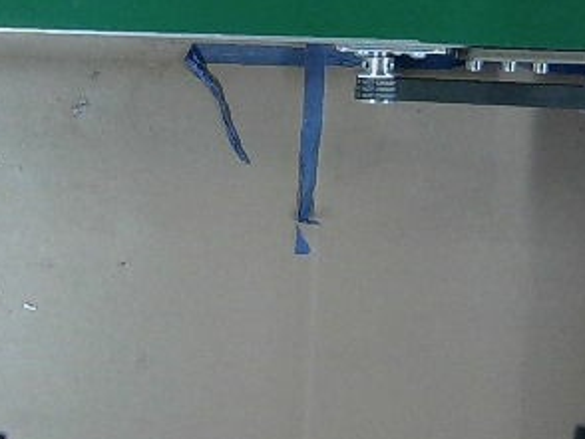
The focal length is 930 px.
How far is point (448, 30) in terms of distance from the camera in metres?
0.395

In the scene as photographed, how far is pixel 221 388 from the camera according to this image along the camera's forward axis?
0.492m

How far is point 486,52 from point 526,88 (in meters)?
0.026

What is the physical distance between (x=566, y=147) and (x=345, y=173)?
113 millimetres

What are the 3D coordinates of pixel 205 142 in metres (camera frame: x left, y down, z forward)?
(0.044, -0.039, 0.467)

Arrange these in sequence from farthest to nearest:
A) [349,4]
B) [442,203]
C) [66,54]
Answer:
[442,203]
[66,54]
[349,4]

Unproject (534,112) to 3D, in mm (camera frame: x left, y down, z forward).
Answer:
(-122, -55, 477)

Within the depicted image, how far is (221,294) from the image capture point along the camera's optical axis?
1.584ft

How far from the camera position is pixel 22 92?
0.454 metres

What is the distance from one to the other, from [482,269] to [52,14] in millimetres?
253

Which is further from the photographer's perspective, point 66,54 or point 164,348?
point 164,348

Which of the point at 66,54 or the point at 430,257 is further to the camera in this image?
the point at 430,257

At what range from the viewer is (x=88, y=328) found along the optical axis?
0.481 metres

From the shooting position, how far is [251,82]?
46.2cm

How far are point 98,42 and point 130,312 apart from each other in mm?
140

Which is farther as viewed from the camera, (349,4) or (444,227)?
(444,227)

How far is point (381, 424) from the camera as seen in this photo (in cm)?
50.3

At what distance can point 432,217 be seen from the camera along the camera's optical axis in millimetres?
484

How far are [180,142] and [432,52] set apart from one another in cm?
13.9

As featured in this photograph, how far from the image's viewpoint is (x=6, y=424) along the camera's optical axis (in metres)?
0.487

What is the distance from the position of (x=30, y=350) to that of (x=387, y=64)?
0.234 metres

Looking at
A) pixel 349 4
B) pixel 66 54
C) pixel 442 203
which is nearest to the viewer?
pixel 349 4

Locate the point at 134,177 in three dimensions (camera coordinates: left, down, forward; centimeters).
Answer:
(8.0, -2.1, 46.7)
